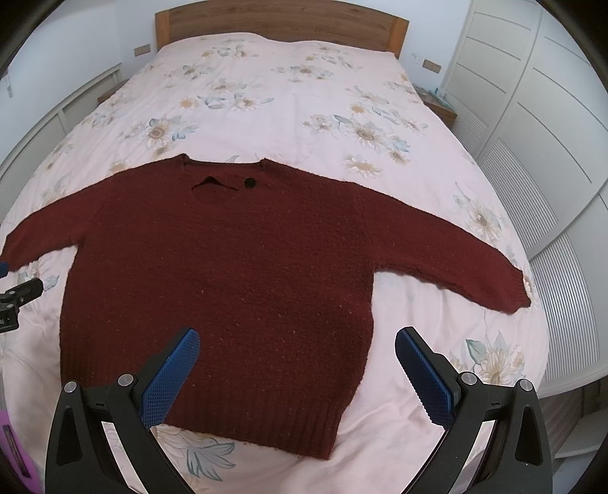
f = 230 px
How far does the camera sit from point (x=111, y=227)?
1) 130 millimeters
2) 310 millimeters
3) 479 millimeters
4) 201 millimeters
2) 310 millimeters
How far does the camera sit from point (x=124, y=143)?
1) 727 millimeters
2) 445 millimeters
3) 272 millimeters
2) 445 millimeters
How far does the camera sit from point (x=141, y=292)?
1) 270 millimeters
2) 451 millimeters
1) 270 millimeters
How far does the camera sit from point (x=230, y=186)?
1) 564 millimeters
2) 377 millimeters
2) 377 millimeters
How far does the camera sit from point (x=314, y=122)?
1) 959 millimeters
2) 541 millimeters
2) 541 millimeters
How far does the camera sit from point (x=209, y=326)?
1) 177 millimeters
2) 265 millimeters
2) 265 millimeters
